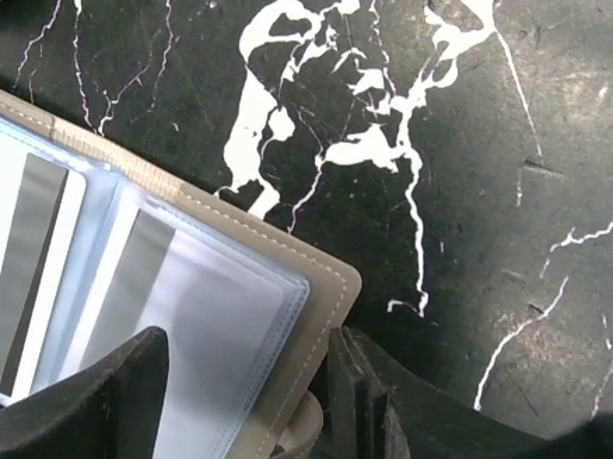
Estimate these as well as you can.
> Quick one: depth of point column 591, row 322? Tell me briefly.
Close to 5.6 in.
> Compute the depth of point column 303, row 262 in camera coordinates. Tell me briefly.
Point column 303, row 262 sits about 6.0 in away.
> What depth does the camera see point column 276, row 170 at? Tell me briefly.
Point column 276, row 170 sits about 6.0 in away.
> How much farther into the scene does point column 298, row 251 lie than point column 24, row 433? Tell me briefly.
Something like 3.3 in.
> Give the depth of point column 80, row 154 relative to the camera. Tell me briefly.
I'd say 6.1 in.
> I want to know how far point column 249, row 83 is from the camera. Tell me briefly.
Estimated at 5.9 in.
